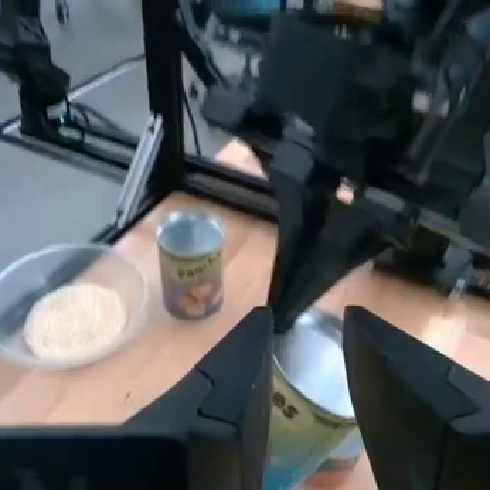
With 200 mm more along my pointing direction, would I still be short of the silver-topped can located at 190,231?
yes
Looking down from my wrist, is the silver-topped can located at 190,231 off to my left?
yes
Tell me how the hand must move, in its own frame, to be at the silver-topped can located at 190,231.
left: 90 mm / down: 83 mm / forward: 337 mm
